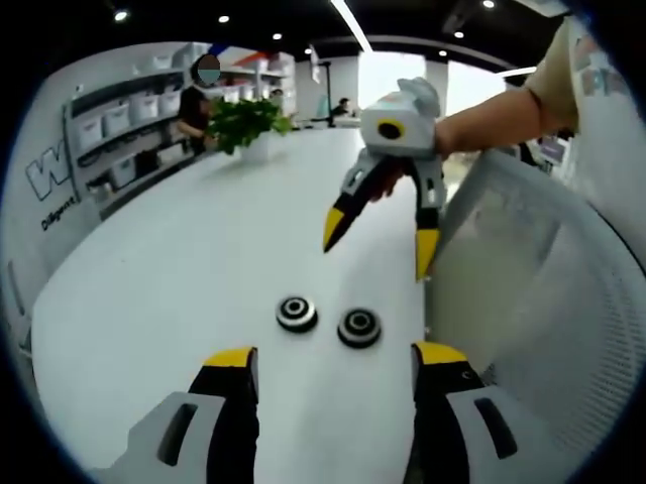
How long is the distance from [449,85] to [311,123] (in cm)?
396.6

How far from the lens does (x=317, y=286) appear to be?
0.27 meters

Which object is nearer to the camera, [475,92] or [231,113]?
[231,113]

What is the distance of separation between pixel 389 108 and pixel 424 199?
9.3 cm

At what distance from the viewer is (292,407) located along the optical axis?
0.15m

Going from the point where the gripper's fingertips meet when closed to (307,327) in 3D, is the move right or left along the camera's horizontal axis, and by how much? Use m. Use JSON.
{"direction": "left", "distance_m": 0.027}

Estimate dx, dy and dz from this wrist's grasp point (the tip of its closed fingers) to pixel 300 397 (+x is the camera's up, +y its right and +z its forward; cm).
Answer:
(-7.5, -3.0, 4.2)

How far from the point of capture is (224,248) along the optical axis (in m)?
0.34

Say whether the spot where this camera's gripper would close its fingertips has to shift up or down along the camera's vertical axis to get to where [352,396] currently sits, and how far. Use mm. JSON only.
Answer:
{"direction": "down", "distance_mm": 73}

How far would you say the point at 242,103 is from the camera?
633 mm

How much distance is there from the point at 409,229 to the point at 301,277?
210 mm

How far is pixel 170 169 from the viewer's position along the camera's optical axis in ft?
6.22

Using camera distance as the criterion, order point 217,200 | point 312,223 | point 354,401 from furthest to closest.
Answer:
point 217,200, point 312,223, point 354,401

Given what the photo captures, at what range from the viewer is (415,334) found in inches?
8.06

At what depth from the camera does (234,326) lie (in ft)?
0.72

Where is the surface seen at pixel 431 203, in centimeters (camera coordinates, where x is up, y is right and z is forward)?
(4.4, 9.8, 18.8)

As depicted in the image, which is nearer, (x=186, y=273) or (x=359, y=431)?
(x=359, y=431)

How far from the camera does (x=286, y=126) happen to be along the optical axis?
2.454 ft

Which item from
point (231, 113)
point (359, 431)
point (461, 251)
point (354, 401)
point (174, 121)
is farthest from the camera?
point (174, 121)

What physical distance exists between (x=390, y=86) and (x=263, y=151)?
15.709 ft

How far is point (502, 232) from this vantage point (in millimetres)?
198

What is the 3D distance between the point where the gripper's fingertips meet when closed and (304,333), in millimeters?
108

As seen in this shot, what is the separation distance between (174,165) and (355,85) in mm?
4289

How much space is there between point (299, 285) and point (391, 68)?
547.4cm

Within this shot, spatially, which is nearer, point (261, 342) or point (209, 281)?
point (261, 342)

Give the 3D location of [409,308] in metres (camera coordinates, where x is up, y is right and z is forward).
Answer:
(-0.070, 0.092, 0.233)

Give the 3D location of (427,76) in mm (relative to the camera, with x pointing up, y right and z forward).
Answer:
(3970, 2237, 3372)
